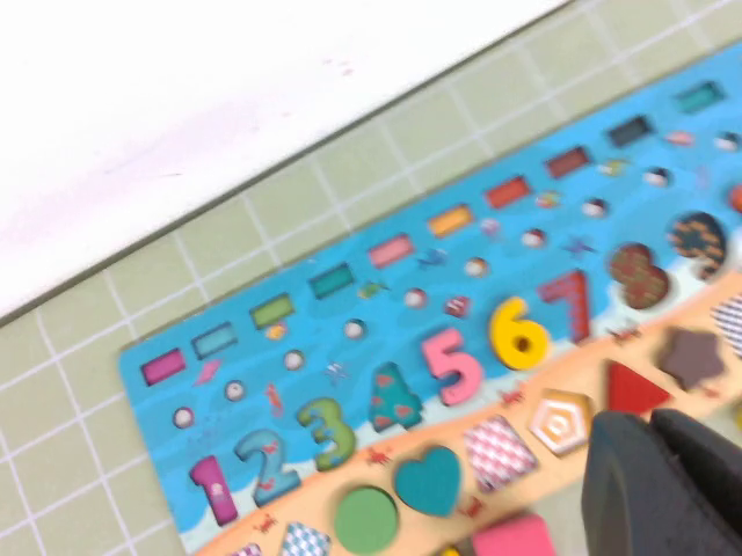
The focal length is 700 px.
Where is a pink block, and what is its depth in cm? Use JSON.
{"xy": [524, 535], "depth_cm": 34.0}
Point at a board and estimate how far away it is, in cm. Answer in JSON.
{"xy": [444, 344], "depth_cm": 38.9}
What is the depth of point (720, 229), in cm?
39.6
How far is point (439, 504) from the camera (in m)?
0.369
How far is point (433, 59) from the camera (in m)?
0.422
